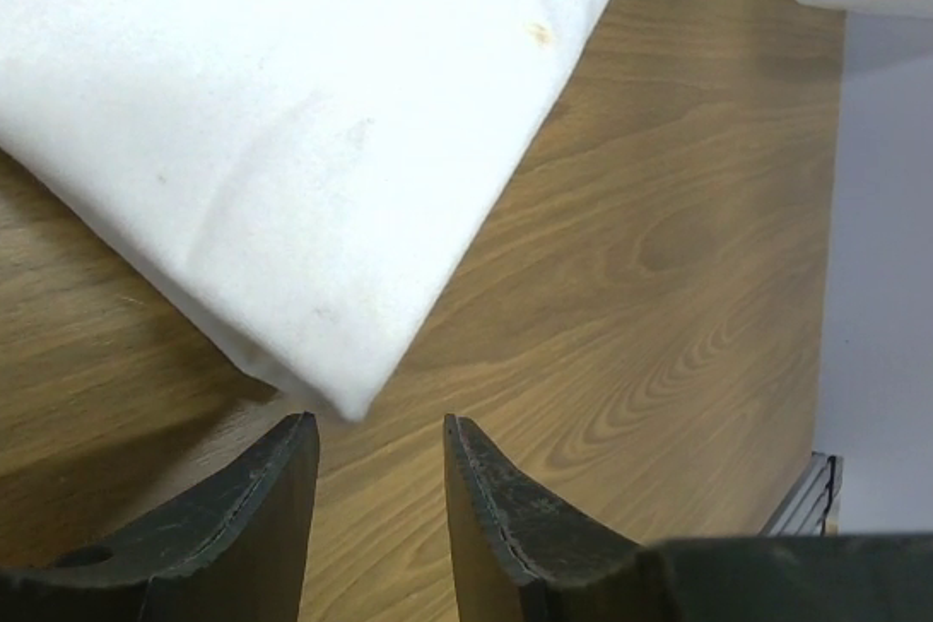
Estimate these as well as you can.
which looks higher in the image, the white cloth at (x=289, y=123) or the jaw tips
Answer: the white cloth at (x=289, y=123)
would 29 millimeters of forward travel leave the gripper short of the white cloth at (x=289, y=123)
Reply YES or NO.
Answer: YES
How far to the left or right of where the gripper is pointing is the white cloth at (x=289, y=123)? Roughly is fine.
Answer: 2 centimeters to the left
